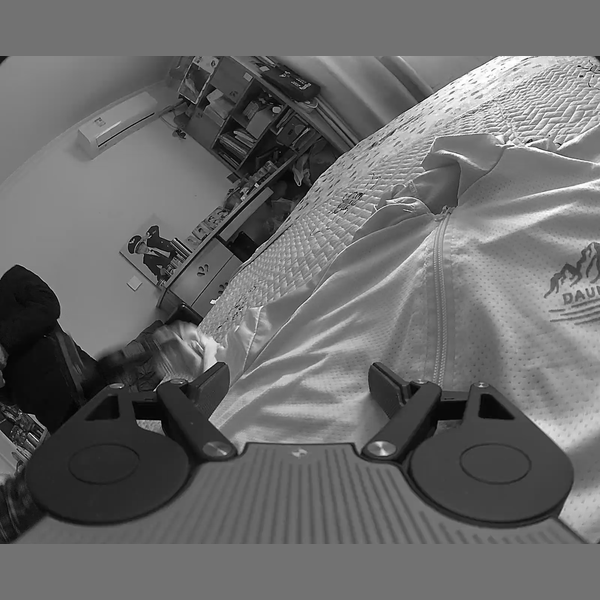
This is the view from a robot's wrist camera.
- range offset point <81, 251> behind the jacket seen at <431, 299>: 1.42 m
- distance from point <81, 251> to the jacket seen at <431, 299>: 2.22 m
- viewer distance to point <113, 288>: 1.68 m
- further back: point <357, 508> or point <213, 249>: point <213, 249>
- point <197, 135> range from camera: 2.22 m
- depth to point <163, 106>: 2.04 m
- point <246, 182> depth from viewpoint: 2.29 m
